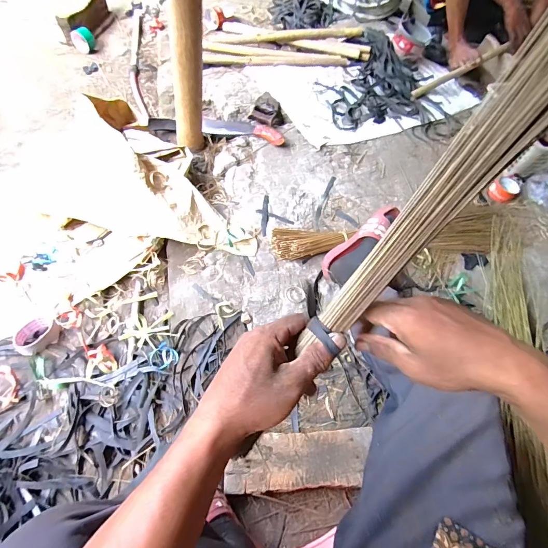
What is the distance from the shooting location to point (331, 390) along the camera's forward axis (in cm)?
78.8

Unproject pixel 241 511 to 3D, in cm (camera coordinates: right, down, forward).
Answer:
(-6.3, 45.4, 64.8)

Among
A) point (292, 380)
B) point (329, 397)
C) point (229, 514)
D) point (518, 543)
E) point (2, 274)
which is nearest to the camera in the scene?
point (292, 380)

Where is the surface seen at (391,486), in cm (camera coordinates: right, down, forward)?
(16.2, 29.4, 46.9)

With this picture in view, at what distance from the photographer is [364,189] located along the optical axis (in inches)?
42.49

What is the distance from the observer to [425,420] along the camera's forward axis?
0.53 m

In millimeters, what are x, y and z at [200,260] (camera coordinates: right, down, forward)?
(-200, -36, 919)

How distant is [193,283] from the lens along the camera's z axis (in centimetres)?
88.4

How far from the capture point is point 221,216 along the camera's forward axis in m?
0.94

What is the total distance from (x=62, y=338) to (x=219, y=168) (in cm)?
64.7

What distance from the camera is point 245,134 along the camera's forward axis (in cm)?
111.2

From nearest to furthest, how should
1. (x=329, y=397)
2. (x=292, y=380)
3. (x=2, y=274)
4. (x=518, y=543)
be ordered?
1. (x=292, y=380)
2. (x=518, y=543)
3. (x=329, y=397)
4. (x=2, y=274)

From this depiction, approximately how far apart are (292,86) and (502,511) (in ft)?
4.25

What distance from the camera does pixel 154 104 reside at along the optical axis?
1.25 metres

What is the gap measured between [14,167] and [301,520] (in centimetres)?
125.9

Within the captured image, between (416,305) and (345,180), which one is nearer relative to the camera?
(416,305)

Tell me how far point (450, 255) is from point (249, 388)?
2.992 feet

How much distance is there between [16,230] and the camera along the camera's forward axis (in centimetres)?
93.7

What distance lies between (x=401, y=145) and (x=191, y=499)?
49.39 inches

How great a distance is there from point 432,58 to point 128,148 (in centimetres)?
134.1

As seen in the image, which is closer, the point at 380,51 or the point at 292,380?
the point at 292,380

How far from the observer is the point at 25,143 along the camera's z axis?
1.12 meters

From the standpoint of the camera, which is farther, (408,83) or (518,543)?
(408,83)
